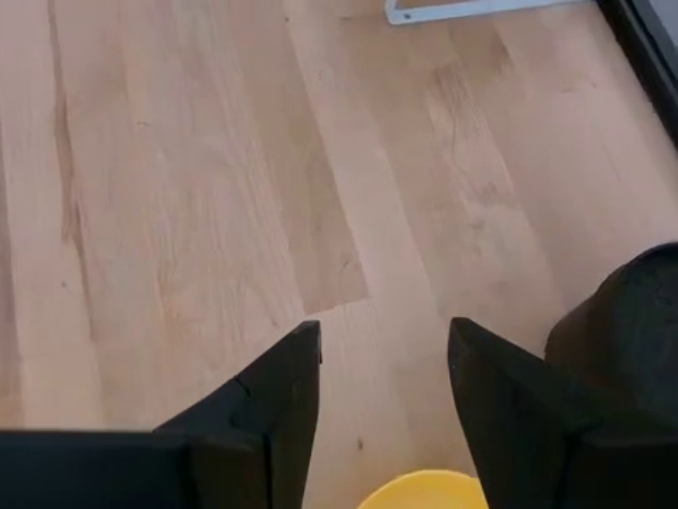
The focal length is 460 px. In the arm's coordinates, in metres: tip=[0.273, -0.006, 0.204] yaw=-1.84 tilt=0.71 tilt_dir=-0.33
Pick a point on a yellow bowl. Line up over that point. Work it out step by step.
Yellow bowl: pixel (442, 491)
Spot straight below the gripper: (334, 395)
Offset right in the picture ≈ 0.061 m
Offset up in the picture ≈ -0.054 m
Picture right, in the arm's axes = (cos(yaw), sin(yaw)) = (cos(-1.84), sin(-1.84)) = (-0.266, -0.964)
Picture up, in the arm's axes = (-sin(yaw), cos(yaw)) = (0.964, -0.266)
Move = offset right × picture right + offset up × picture up = 0.061 × (-0.266, -0.964) + (-0.054) × (0.964, -0.266) = (-0.068, -0.044) m
New position = tip + move = (0.273, -0.006) + (-0.068, -0.044) = (0.205, -0.050) m
Distance to move = √((-0.068)² + (-0.044)²) = 0.081 m
Lined up to begin with (within 0.02 m)? 0.081 ≥ 0.02, so no
